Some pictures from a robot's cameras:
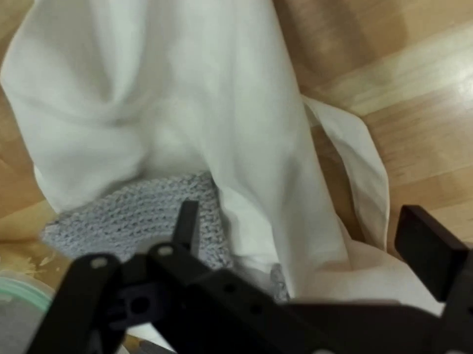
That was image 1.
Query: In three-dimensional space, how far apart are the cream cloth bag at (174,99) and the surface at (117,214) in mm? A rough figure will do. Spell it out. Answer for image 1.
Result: eighty-four millimetres
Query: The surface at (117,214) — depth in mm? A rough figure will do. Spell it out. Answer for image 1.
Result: two hundred thirty-five millimetres
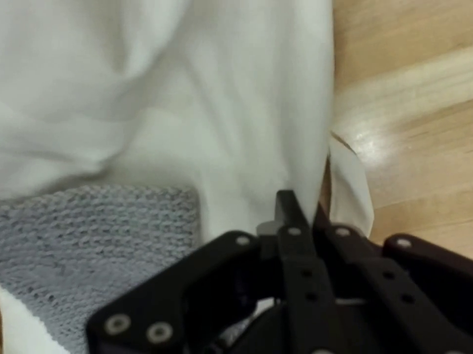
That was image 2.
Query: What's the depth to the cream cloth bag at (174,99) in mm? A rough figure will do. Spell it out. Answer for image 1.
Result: two hundred fifteen millimetres
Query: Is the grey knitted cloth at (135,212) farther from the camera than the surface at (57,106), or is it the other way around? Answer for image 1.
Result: the grey knitted cloth at (135,212)
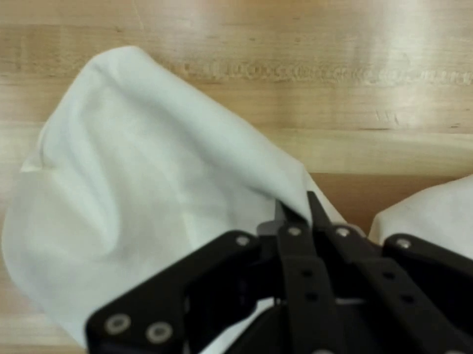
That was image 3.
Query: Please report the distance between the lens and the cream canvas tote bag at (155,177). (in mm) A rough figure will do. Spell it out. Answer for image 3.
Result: two hundred seven millimetres
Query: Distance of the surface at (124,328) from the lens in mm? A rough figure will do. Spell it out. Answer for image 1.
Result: one hundred eleven millimetres
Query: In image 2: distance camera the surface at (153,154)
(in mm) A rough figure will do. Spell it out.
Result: two hundred one millimetres
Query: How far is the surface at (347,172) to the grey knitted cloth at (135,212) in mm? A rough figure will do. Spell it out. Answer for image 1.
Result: one hundred thirty-seven millimetres
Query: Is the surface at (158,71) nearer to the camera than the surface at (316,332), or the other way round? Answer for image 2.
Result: the surface at (316,332)
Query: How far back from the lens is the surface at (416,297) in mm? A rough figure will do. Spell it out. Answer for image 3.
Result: eighty-eight millimetres
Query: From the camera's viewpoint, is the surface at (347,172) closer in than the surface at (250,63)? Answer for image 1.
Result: no
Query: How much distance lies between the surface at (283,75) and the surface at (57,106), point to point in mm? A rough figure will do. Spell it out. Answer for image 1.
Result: one hundred twenty-three millimetres
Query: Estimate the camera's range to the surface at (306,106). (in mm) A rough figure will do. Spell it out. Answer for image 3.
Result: two hundred eight millimetres
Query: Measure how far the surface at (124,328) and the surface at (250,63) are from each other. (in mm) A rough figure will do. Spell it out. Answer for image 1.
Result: one hundred twenty-six millimetres
